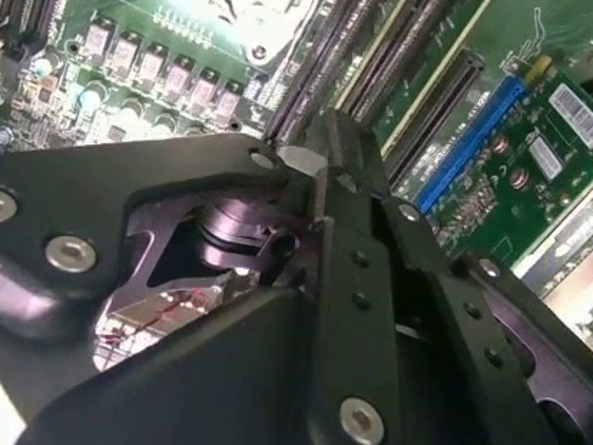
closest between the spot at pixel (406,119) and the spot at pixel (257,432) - the spot at pixel (257,432)
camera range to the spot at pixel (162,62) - 20.3 cm
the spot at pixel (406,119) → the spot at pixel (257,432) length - 16.2 cm
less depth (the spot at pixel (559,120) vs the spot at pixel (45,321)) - the spot at pixel (45,321)
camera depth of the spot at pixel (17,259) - 6.9 cm
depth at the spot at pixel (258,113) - 21.8 cm
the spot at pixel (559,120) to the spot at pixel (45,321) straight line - 15.4 cm
